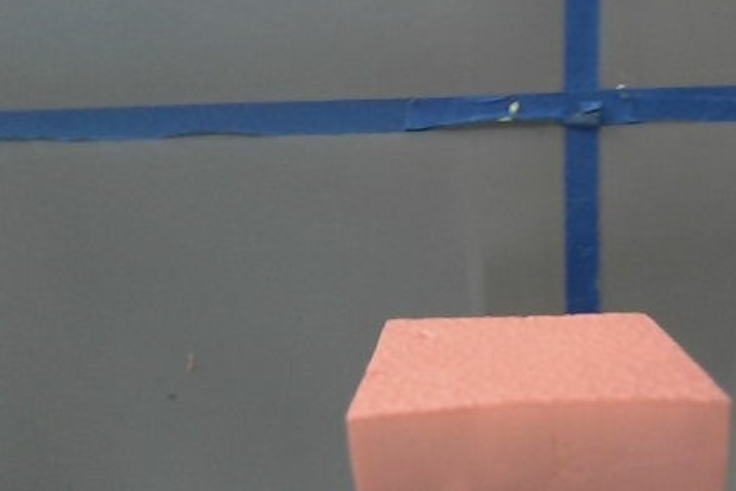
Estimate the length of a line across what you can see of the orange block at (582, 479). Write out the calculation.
True size ≈ 6.0 cm
Edge pixels: (355, 479), (723, 479)
Size in pixels = 723 - 355 = 368 px
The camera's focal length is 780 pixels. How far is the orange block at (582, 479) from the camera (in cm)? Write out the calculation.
Distance from the camera = focal length × true size / size in pixels = 780 × 6.0 / 368 = 12.7 cm
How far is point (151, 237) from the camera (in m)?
0.23
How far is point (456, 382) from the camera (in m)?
0.14
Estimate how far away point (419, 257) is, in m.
0.23
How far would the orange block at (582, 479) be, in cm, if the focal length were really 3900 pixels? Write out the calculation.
Distance from the camera = focal length × true size / size in pixels = 3900 × 6.0 / 368 = 63.6 cm
